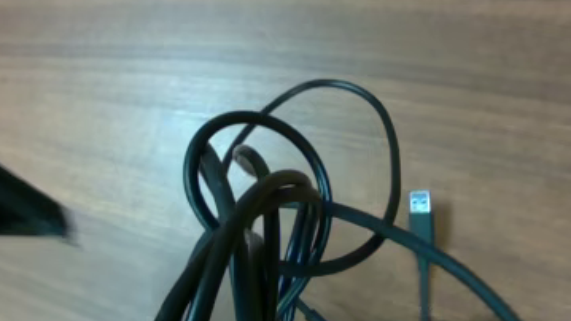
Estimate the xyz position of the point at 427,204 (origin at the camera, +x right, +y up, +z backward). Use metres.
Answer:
(0.086, -0.027, -0.320)

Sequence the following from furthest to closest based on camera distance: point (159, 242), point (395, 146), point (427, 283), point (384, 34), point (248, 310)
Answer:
point (159, 242) > point (384, 34) > point (395, 146) > point (427, 283) > point (248, 310)

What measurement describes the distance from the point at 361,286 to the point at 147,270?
173 mm

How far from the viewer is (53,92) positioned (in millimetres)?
494

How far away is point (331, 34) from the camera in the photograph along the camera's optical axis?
39.2 cm

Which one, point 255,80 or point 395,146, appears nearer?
point 395,146

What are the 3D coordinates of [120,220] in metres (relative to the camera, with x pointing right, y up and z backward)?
(-0.139, -0.050, -0.423)

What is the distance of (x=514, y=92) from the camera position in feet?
1.086

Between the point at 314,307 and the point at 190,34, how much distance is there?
25.1cm

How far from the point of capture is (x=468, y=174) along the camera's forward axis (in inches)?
12.91

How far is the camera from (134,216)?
418 mm

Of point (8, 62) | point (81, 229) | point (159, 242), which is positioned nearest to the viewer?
point (159, 242)

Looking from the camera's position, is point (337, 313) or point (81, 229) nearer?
point (337, 313)

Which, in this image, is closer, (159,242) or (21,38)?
(159,242)

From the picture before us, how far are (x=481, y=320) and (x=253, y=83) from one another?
0.233 m

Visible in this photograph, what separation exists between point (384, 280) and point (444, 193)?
6.7cm

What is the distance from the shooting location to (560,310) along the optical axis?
0.289 metres

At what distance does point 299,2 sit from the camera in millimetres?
410

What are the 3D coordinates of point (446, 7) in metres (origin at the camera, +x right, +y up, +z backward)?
(0.108, 0.103, -0.363)

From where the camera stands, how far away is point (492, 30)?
1.138ft

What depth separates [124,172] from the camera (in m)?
0.434

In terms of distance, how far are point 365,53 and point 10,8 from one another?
402 mm

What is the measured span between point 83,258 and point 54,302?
0.156 feet
